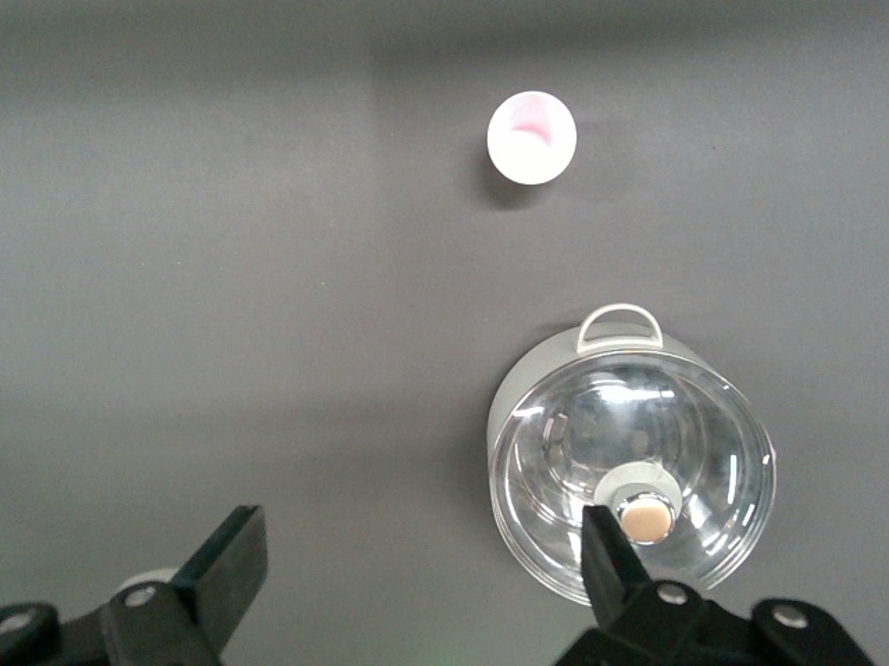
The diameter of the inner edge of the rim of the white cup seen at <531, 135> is 2.7 inches.
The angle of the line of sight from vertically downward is 11°.
